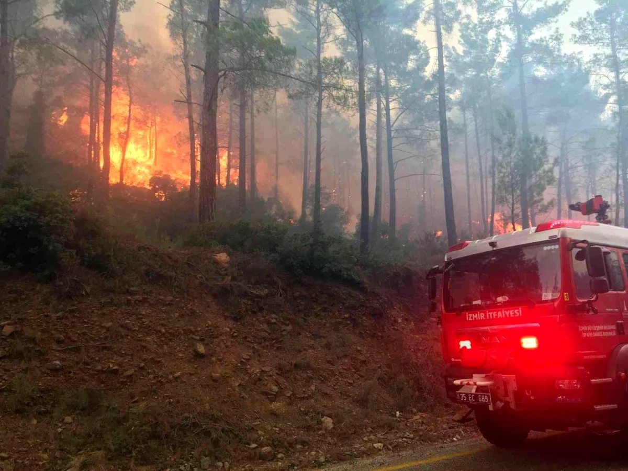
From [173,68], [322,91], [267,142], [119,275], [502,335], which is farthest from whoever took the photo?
[267,142]

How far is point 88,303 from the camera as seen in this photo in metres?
7.92

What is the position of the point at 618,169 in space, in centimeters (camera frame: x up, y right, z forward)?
(427, 1962, 2848)

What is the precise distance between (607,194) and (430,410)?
60.9 meters

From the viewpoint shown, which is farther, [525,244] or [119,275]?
[119,275]

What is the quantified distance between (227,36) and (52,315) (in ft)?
29.6

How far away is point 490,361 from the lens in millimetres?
5645

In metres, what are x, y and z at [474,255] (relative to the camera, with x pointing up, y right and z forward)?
(-0.29, 2.38, 6.54)

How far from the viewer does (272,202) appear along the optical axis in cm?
3175

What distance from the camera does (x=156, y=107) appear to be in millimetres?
43000

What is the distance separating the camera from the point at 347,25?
64.7 ft

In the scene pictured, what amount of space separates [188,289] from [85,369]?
9.39 ft

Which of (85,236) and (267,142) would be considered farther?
(267,142)

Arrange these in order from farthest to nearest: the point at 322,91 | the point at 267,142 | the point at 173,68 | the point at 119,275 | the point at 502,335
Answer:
the point at 267,142, the point at 173,68, the point at 322,91, the point at 119,275, the point at 502,335

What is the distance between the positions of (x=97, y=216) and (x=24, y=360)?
142 inches

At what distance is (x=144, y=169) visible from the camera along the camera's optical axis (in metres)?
40.4

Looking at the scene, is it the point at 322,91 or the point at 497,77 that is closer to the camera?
the point at 322,91

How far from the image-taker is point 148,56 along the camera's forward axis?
39.7 meters

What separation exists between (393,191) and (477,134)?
13644 millimetres

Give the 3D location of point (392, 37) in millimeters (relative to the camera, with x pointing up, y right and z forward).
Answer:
(12960, 5119, 28906)

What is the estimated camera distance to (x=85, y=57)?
32.5 m

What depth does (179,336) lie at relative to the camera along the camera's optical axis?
26.5 ft

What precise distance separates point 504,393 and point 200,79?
3560cm
